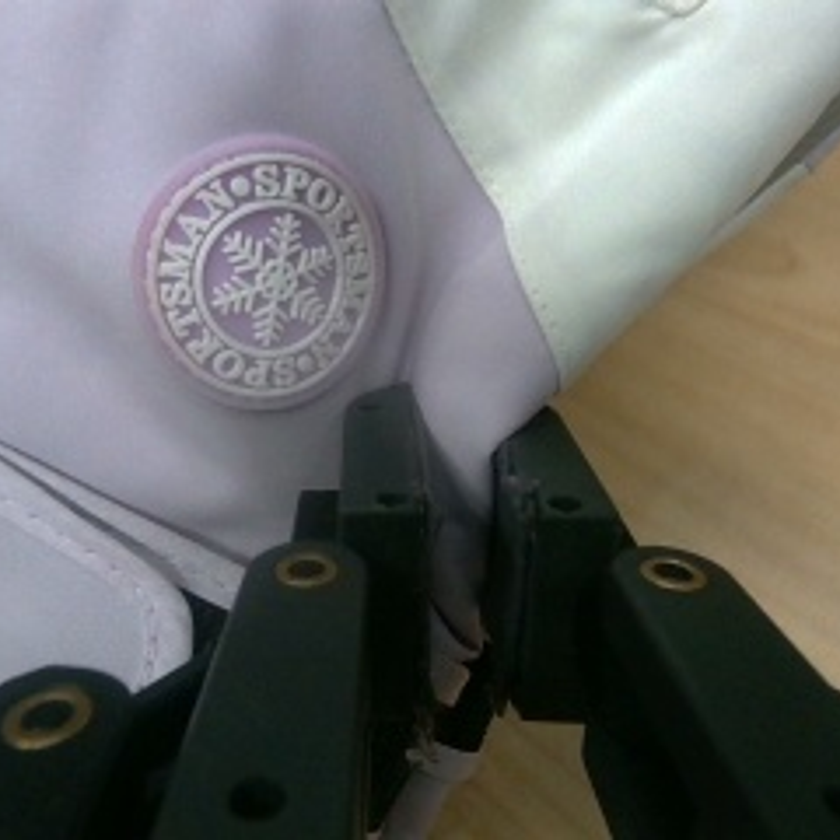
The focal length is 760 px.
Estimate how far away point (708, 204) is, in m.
0.090
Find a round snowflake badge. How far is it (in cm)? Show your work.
Position in the image: (260, 236)
Edge pixels: (175, 181), (348, 355)
Size in the image = √((348 - 175)² + (355 - 181)²) = 245 px
Physical size ≈ 2.9 cm
Distance from the camera = focal length × physical size / size in the image = 760 × 2.9 / 245 = 9.0 cm
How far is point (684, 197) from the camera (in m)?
0.090
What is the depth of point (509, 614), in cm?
8.2
